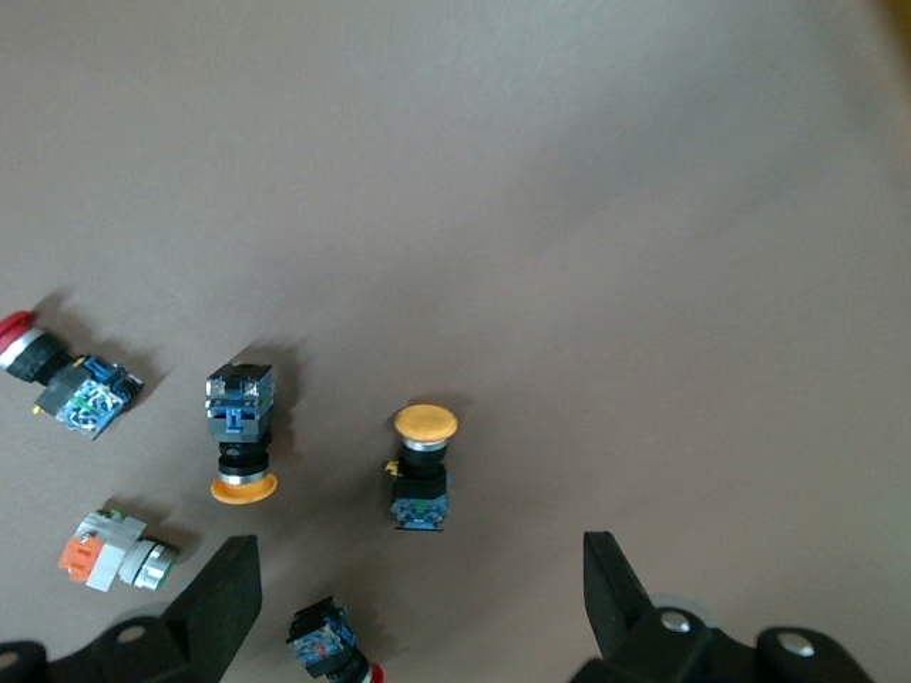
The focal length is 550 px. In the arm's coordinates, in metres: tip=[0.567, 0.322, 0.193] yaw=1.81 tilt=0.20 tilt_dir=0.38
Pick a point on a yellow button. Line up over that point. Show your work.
Yellow button: at (424, 423)
Going straight down, the gripper lands at: (429, 343)
Offset right in the picture ≈ -0.003 m
Offset up in the picture ≈ -0.043 m
Picture right, in the arm's axes = (cos(yaw), sin(yaw)) = (cos(1.81), sin(1.81)) = (-0.237, 0.972)
Picture up, in the arm's axes = (-sin(yaw), cos(yaw)) = (-0.972, -0.237)
Move = offset right × picture right + offset up × picture up = -0.003 × (-0.237, 0.972) + (-0.043) × (-0.972, -0.237) = (0.043, 0.007) m
New position = tip + move = (0.567, 0.322) + (0.043, 0.007) = (0.610, 0.329) m
Length of the move = √(0.043² + 0.007²) = 0.044 m
Lined up already (within 0.02 m)? 0.044 ≥ 0.02, so no
